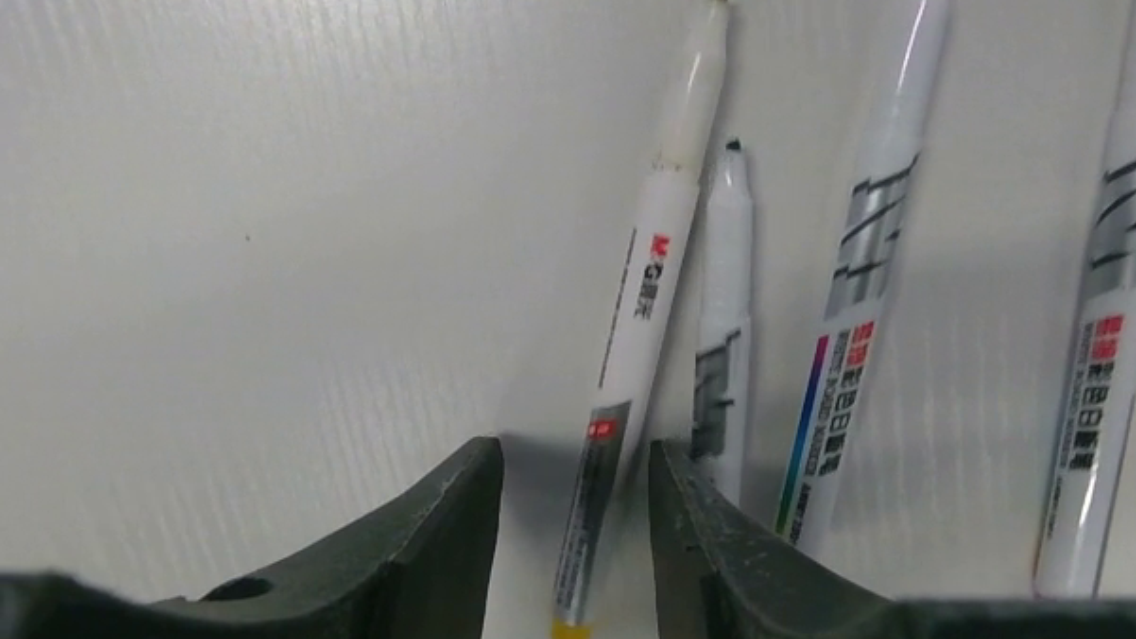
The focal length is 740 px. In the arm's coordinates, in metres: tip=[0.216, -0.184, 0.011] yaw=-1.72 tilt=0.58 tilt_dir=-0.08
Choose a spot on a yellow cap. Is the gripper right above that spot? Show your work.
Yellow cap: at (569, 636)
Where the gripper would land: (609, 459)
Gap right in the picture ≈ -0.009 m
Gap up in the picture ≈ -0.044 m
Picture right, in the arm's axes = (cos(yaw), sin(yaw)) = (cos(-1.72), sin(-1.72)) = (-0.149, -0.989)
Picture up, in the arm's axes = (-sin(yaw), cos(yaw)) = (0.989, -0.149)
Move = gap right * picture right + gap up * picture up = -0.009 * (-0.149, -0.989) + (-0.044) * (0.989, -0.149) = (-0.042, 0.015) m
New position = tip + move = (0.216, -0.184) + (-0.042, 0.015) = (0.174, -0.169) m
Length of the move = sqrt((-0.042)^2 + 0.015^2) = 0.045 m
Lined up (within 0.02 m)? 0.045 >= 0.02, so no
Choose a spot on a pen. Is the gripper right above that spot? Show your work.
Pen: at (1127, 227)
Where the gripper would land: (609, 459)
Gap right in the picture ≈ 0.087 m
Gap up in the picture ≈ 0.047 m
Picture right, in the arm's axes = (cos(yaw), sin(yaw)) = (cos(-1.72), sin(-1.72)) = (-0.149, -0.989)
Picture up, in the arm's axes = (-sin(yaw), cos(yaw)) = (0.989, -0.149)
Move = gap right * picture right + gap up * picture up = 0.087 * (-0.149, -0.989) + 0.047 * (0.989, -0.149) = (0.034, -0.093) m
New position = tip + move = (0.216, -0.184) + (0.034, -0.093) = (0.250, -0.277) m
Length of the move = sqrt(0.034^2 + (-0.093)^2) = 0.099 m
Lined up (within 0.02 m)? 0.099 >= 0.02, so no
